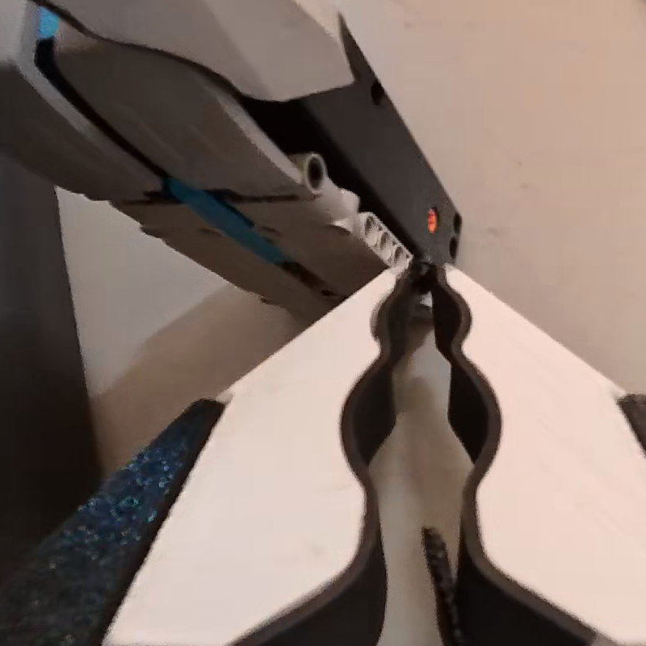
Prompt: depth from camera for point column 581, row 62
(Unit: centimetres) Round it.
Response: The camera's distance to point column 581, row 62 comes out to 20 centimeters.

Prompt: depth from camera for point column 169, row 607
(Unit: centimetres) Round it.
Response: The camera's distance to point column 169, row 607 comes out to 7 centimeters.

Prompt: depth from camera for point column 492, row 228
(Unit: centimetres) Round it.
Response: The camera's distance to point column 492, row 228 comes out to 19 centimeters.

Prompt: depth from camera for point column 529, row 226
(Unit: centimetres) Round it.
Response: The camera's distance to point column 529, row 226 comes out to 19 centimeters.

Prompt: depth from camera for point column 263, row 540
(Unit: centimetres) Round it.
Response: The camera's distance to point column 263, row 540 comes out to 8 centimeters.

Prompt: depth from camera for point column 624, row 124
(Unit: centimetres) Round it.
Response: The camera's distance to point column 624, row 124 comes out to 18 centimeters.

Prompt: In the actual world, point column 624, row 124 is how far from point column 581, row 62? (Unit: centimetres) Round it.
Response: The distance of point column 624, row 124 from point column 581, row 62 is about 3 centimeters.

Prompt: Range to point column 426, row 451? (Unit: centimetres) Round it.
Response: The scene depth at point column 426, row 451 is 17 centimeters.

